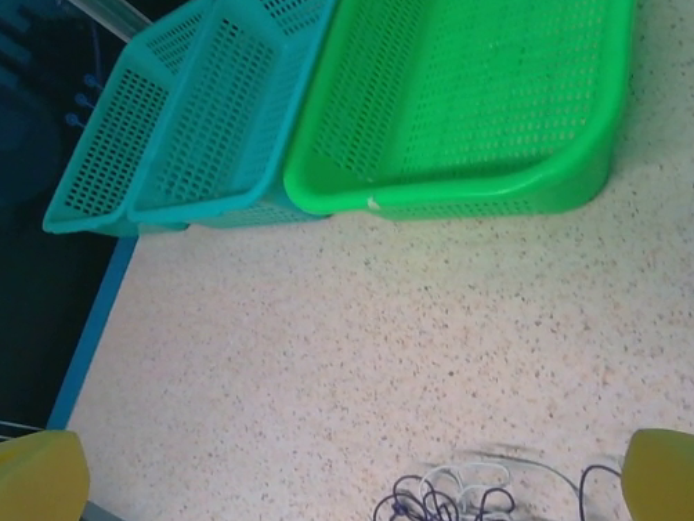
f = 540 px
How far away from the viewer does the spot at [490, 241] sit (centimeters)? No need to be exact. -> 41 centimetres
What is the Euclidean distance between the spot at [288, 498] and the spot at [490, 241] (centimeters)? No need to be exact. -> 26 centimetres
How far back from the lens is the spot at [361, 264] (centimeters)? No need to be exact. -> 49 centimetres
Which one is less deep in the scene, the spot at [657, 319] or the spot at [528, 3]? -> the spot at [657, 319]
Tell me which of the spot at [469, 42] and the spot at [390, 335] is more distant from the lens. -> the spot at [469, 42]
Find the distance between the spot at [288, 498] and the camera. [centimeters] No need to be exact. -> 43 centimetres
